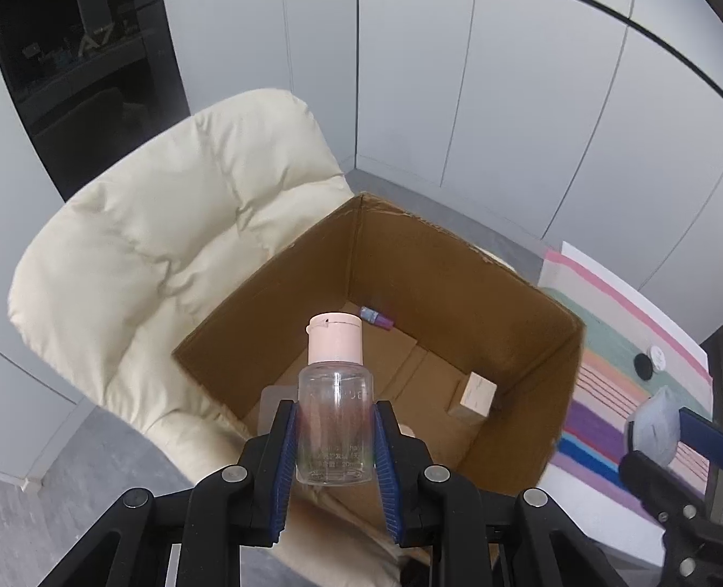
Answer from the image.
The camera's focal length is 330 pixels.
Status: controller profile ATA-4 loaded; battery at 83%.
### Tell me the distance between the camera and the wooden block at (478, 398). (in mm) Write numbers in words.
four hundred three millimetres

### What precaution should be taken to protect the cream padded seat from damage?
Keep sharp objects away from it.

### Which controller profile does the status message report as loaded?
The loaded controller profile is ATA-4.

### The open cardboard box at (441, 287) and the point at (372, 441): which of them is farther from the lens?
the open cardboard box at (441, 287)

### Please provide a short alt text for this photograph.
A robotic gripper holds a clear bottle with a pink cap above an open cardboard box.

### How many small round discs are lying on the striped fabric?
Two discs

